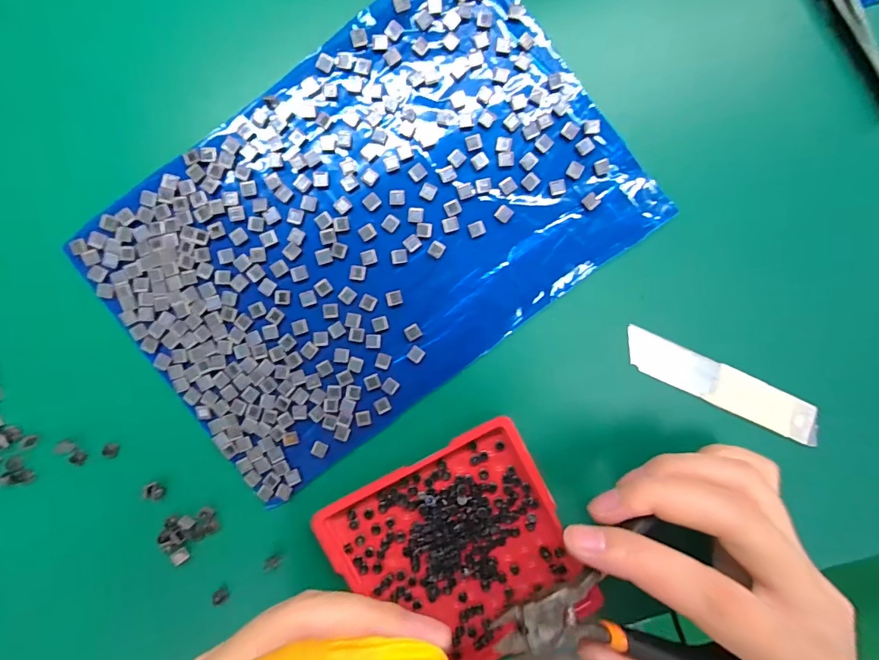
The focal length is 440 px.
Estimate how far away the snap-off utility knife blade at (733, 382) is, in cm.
20.5
